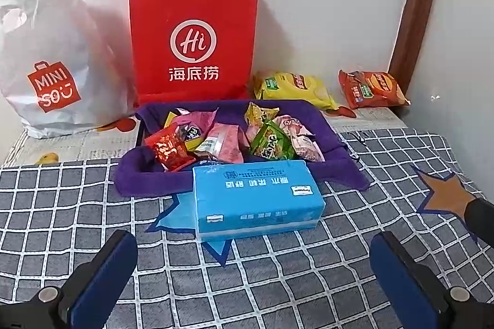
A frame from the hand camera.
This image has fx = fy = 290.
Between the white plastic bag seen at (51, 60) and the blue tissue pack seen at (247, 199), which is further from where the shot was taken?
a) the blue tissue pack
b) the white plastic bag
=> b)
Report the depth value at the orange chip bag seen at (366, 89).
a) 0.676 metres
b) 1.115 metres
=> a)
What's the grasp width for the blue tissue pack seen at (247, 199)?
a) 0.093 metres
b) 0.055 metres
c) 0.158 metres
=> a)
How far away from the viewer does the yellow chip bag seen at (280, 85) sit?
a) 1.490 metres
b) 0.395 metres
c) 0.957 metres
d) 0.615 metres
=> d)
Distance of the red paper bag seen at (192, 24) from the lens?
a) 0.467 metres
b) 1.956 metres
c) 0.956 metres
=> a)
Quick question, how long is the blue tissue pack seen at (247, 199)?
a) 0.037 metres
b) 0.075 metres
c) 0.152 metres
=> c)
